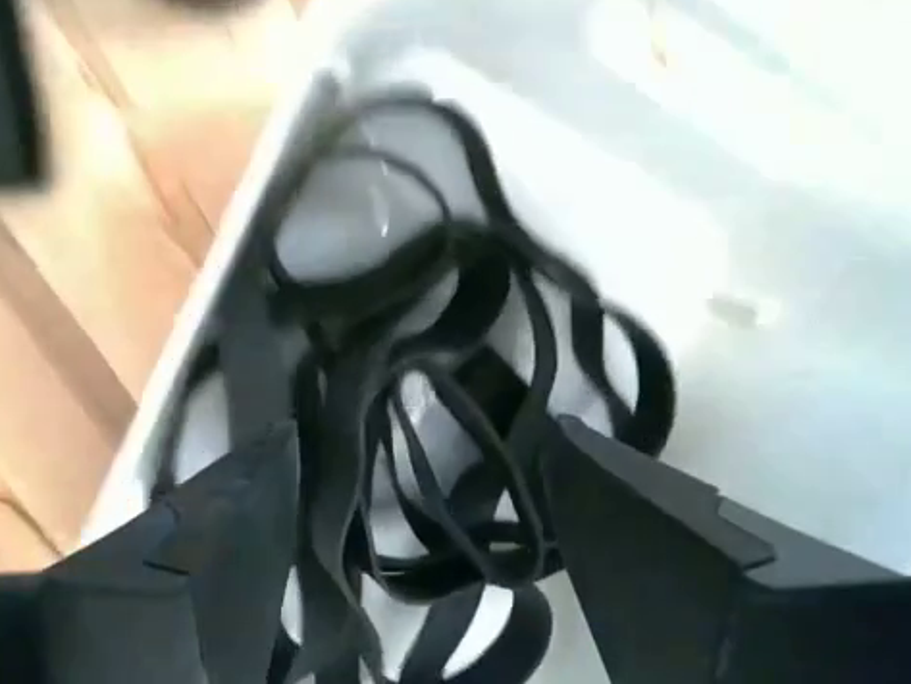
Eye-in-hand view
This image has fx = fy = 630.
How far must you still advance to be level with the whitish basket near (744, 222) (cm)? Along the tool axis, the whitish basket near (744, 222) sits beyond the tool tip by 8.5 centimetres.
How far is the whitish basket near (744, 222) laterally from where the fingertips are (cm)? The left/right displacement of the whitish basket near (744, 222) relative to the tool tip is 9.8 centimetres to the right.
